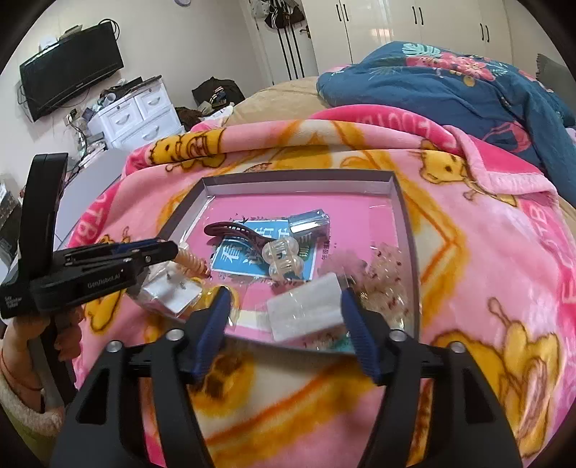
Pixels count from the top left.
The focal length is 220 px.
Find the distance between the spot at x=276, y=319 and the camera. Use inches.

7.2

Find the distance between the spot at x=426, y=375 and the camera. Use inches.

2.5

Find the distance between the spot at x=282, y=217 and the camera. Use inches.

11.5

